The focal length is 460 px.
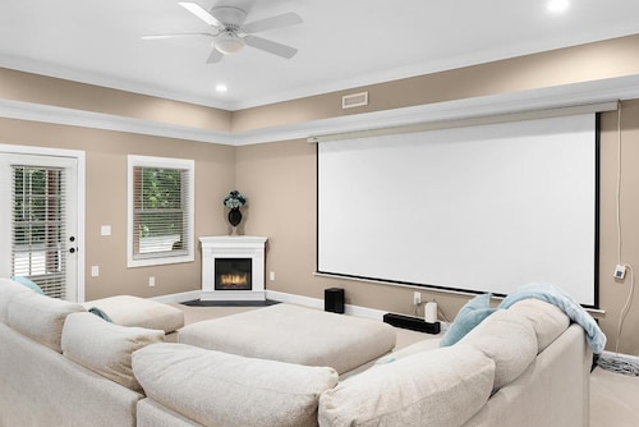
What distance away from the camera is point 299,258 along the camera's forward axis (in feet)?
21.6

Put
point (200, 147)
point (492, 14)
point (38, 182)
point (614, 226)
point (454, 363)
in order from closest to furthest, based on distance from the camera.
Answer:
point (454, 363) < point (492, 14) < point (614, 226) < point (38, 182) < point (200, 147)

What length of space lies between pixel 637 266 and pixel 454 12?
9.01 feet

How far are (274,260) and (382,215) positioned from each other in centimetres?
195

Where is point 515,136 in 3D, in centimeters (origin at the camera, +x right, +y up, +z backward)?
(199, 78, -479)

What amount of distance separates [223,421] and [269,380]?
16 cm

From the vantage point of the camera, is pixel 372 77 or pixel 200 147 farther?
pixel 200 147

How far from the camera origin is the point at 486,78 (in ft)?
14.9

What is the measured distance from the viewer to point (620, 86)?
13.5 ft

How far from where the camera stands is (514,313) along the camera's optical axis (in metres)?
2.15

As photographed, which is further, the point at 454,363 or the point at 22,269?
the point at 22,269

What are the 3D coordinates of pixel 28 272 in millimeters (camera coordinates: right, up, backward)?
(-3296, -674, -5034)

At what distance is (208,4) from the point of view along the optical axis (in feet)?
11.3

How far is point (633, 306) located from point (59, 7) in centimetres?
538

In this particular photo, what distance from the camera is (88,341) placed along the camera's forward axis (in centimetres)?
176

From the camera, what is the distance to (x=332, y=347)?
3.09 meters

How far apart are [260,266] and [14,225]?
3.19m

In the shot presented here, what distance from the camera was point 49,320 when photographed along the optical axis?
6.62 ft

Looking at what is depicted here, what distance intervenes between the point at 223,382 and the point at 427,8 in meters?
3.22

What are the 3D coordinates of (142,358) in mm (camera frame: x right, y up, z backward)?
(-613, -502, -1554)

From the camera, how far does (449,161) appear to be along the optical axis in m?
5.23

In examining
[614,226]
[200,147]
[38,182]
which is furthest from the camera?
[200,147]

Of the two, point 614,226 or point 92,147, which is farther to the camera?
point 92,147
